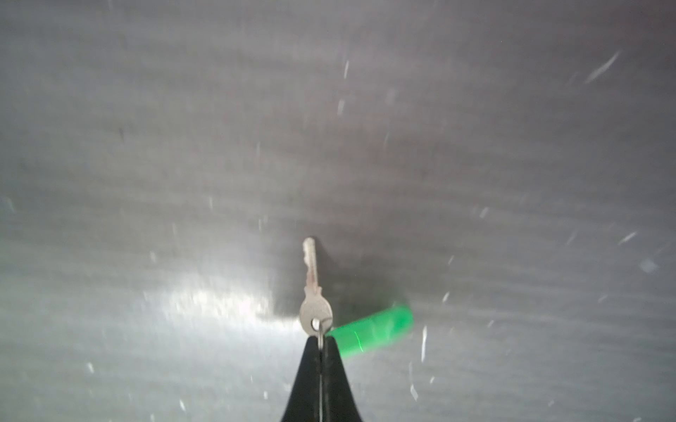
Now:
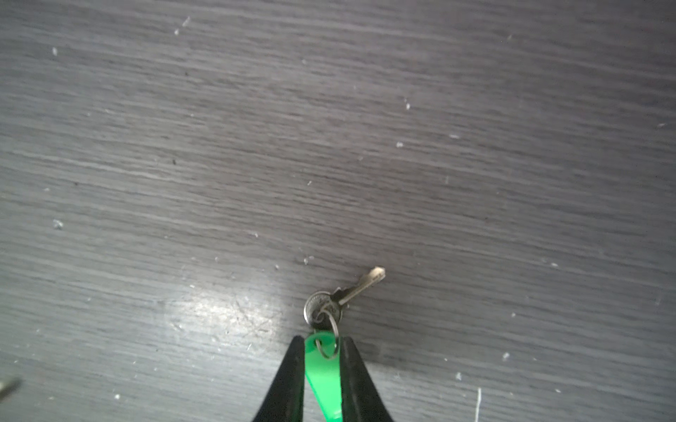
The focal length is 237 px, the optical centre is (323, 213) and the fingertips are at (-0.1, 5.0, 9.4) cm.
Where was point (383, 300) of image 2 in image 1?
[336, 255]
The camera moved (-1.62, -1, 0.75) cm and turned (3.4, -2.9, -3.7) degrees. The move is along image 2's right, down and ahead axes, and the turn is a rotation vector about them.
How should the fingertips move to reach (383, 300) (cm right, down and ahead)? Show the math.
In image 1: (336, 255)
Lens distortion: small
Without the rotation = (336, 255) rotated by (-3.4, 2.9, 3.7) degrees = (345, 271)
Shift in x = 345 − 383 = -38 px
Pixels from centre = 345 − 323 = 22 px
Depth = (focal length × move right − pixels from centre × move ahead) ÷ shift = (237 × (-1.62) − 22 × 0.75) ÷ (-38) = (-383.94 − 16.5) ÷ (-38) = -400.44 ÷ (-38) = 10.5 cm
Right of the camera ≈ 2.7 cm
Down from the camera ≈ 3.6 cm
From the fingertips = (right, down, depth) − fingertips = (2.7, 3.6, 10.5) − (-0.1, 5.0, 9.4) = (2.8, -1.4, 1.1) cm
Between the fingers? no
